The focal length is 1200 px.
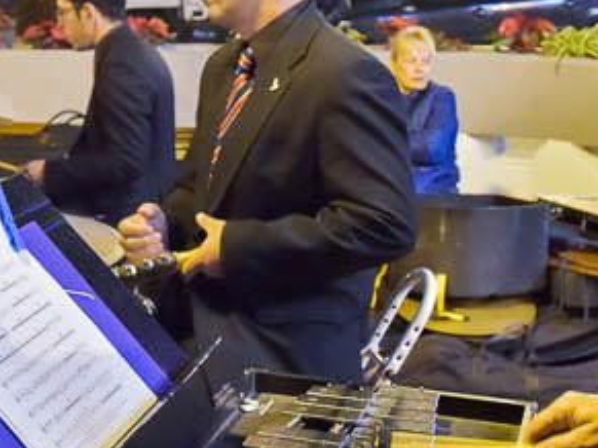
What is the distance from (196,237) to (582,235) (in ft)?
9.64

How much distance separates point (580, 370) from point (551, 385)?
0.21 metres

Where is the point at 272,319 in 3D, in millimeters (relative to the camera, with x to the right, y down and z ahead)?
(-59, 213, 2667)

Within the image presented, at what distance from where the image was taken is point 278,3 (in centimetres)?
281

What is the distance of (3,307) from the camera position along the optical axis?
1.40 metres

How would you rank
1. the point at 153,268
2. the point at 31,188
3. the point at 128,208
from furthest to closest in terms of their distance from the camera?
the point at 128,208
the point at 153,268
the point at 31,188

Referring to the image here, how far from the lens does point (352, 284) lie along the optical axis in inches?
108

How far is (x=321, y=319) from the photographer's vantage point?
268cm

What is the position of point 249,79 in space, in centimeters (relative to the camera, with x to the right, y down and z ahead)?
(-11, -33, 277)

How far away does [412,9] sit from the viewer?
9491 mm

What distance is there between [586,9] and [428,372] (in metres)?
5.49

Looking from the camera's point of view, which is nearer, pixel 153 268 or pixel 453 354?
pixel 153 268

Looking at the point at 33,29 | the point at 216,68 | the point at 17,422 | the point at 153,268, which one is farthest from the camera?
the point at 33,29

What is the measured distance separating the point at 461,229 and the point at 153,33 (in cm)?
343

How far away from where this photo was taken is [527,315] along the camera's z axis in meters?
5.14

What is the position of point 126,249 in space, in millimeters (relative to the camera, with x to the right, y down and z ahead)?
(-404, 60, 2806)

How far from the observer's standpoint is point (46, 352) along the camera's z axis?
1.43 m

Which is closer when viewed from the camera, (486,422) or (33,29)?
(486,422)

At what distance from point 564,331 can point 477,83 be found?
9.11ft

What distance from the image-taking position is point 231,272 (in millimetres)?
2565

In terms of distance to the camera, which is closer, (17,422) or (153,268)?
(17,422)

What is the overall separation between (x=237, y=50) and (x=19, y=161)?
2754 millimetres

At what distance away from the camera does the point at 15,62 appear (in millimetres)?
7447
